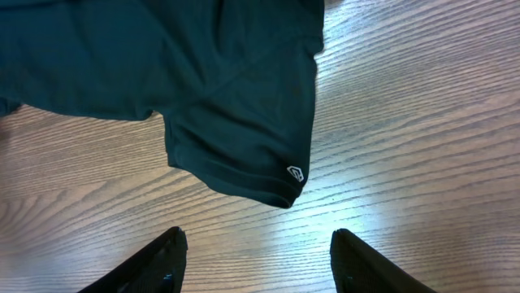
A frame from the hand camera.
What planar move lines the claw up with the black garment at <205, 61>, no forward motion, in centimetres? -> left: 4.8, then up: 4.1
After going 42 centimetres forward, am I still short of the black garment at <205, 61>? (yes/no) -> No.
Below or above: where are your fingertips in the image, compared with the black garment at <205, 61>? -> Below.
